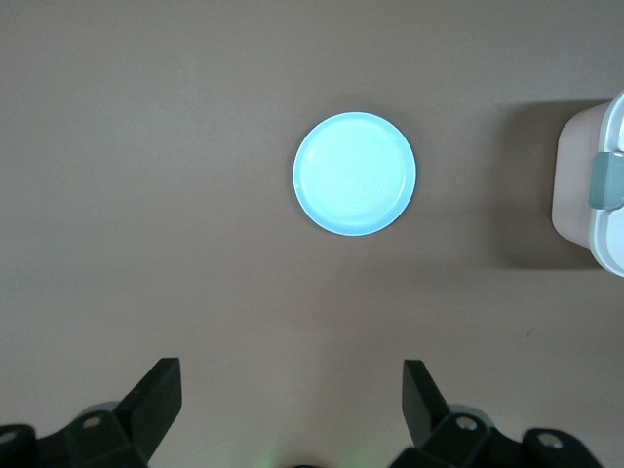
width of the blue plate (cm)? Return JSON.
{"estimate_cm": 18.5}
